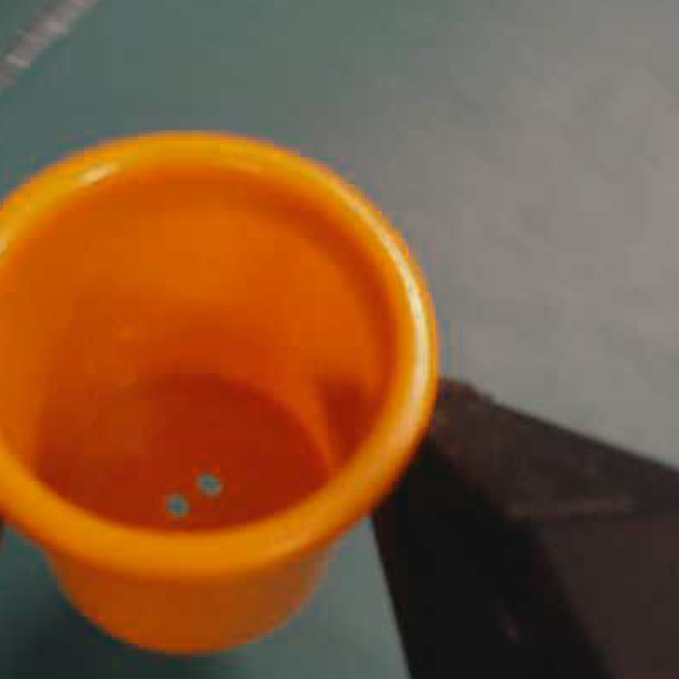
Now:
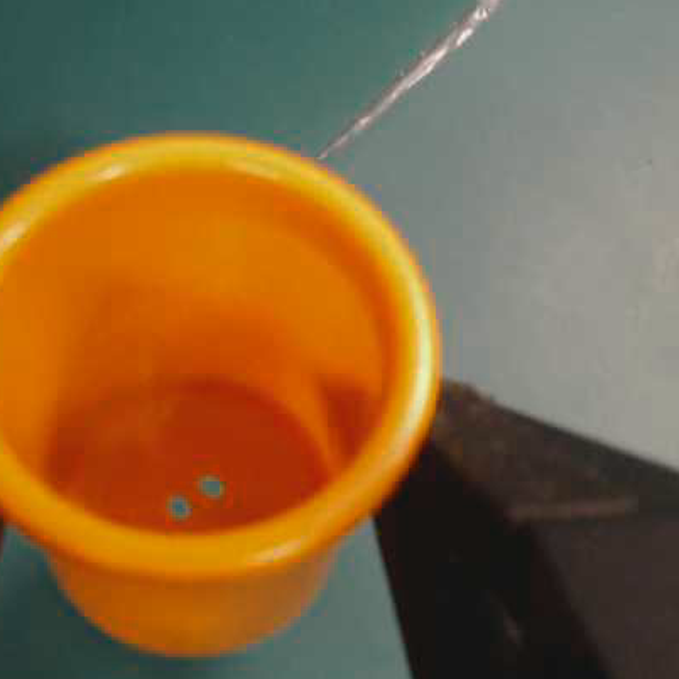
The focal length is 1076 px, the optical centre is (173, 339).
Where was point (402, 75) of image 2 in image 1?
[25, 46]
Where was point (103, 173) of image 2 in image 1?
moved
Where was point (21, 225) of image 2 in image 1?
moved
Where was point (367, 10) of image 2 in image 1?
out of view
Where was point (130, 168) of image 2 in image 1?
moved
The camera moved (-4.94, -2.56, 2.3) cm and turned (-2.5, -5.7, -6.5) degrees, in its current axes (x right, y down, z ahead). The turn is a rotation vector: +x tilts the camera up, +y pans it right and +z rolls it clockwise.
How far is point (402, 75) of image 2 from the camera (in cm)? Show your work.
Same point in image 1: (25, 46)
Lens distortion: small
With the camera's turn undone = (25, 46) rotated by (2.5, 5.7, 6.5) degrees = (168, -12)
Shift in x = 168 − 402 = -234 px
Pixels from centre = 168 − 173 = -5 px
Depth = (focal length × move right − pixels from centre × move ahead) / shift = (1076 × (-4.94) − (-5) × 2.3) / (-234) = (-5315.44 − (-11.5)) / (-234) = -5303.94 / (-234) = 22.7 cm
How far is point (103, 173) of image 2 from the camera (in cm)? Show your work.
Same point in image 1: it moved, so can't triangulate
Estimated depth ≈ 12.7 cm
